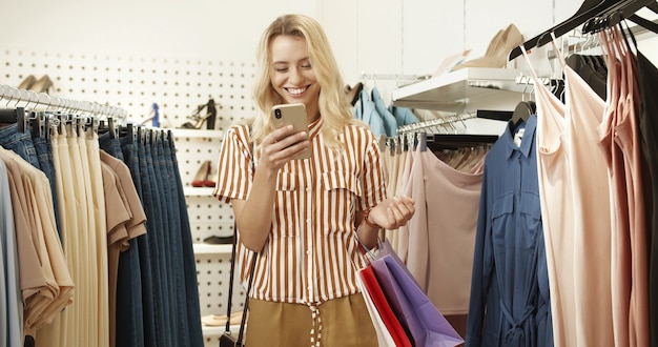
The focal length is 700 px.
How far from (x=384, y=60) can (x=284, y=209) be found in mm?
2724

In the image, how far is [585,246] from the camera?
1.41 m

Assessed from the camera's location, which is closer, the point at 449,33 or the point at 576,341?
the point at 576,341

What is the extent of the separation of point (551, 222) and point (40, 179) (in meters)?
1.21

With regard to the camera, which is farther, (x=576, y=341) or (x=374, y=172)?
(x=374, y=172)

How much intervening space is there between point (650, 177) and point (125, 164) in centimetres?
174

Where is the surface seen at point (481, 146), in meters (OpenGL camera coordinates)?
(0.59, 0.10, -2.70)

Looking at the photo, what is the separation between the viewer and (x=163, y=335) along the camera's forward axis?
246 cm

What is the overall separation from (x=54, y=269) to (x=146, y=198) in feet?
2.98

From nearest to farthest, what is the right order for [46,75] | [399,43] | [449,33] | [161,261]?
[161,261] → [449,33] → [399,43] → [46,75]

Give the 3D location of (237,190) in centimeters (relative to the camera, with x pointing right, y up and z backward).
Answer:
(-24, -4, -181)

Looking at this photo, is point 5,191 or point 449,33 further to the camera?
point 449,33

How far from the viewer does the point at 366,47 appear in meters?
4.78

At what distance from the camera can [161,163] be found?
2.85 m

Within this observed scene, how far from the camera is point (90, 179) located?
2.11 metres

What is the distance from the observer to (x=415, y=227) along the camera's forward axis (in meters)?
2.54

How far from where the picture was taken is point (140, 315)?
7.47 ft

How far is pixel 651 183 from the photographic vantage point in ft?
4.09

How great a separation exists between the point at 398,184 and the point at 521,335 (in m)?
0.99

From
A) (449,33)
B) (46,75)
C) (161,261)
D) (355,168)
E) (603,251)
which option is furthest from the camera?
(46,75)

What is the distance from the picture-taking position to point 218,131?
492 cm

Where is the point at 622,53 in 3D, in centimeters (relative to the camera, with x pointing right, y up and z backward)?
(54, 22, -130)

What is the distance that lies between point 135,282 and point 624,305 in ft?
4.97
